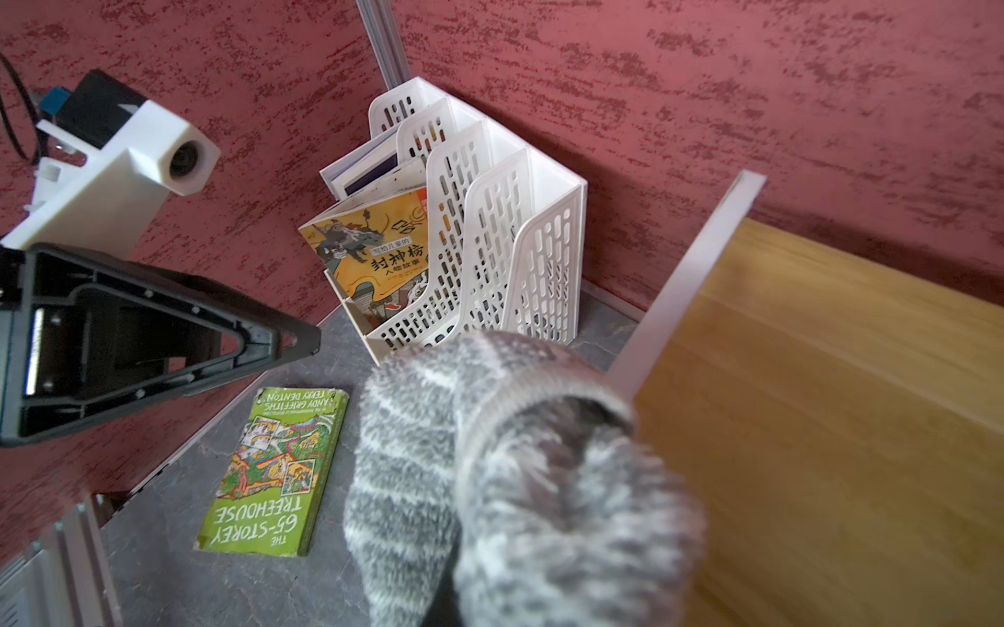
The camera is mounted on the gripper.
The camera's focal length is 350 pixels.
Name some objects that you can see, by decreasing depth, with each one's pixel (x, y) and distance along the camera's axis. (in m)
1. yellow book: [376, 252], 0.469 m
2. green book: [267, 500], 0.456 m
3. white plastic file organizer: [506, 219], 0.407 m

